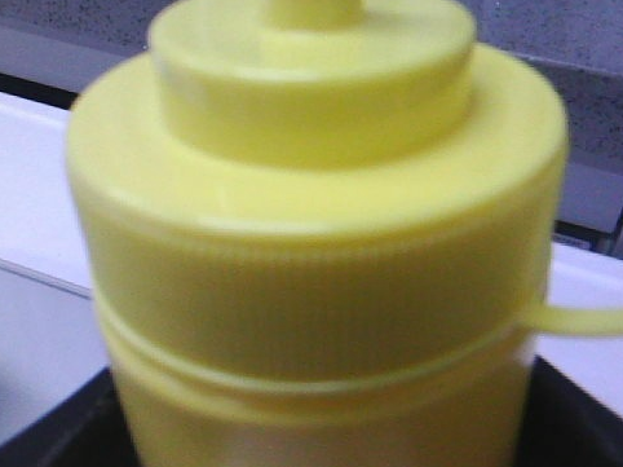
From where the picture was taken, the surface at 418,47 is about sixty-nine millimetres away.
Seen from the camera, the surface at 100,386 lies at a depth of one hundred three millimetres.
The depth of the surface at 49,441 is eighty-six millimetres.
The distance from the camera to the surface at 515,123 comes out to one hundred eleven millimetres.
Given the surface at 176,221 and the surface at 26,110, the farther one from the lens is the surface at 26,110.
